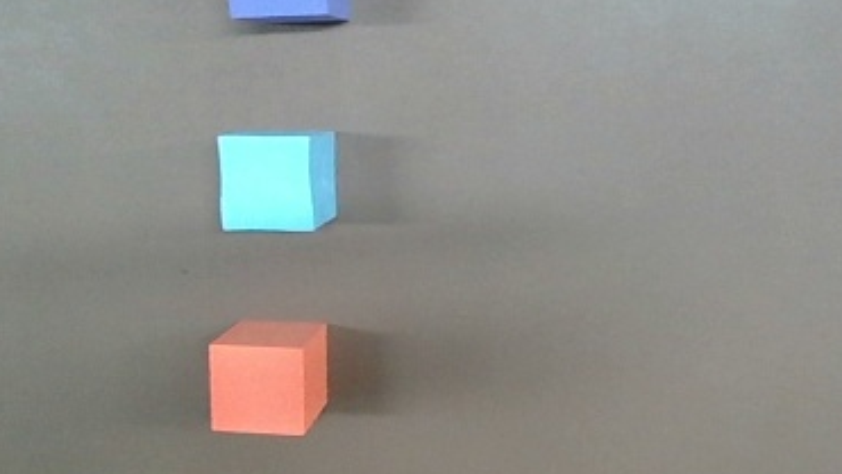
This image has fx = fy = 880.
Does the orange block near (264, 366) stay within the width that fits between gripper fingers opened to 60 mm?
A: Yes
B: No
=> B
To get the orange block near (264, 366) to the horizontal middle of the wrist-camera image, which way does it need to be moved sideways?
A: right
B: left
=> A
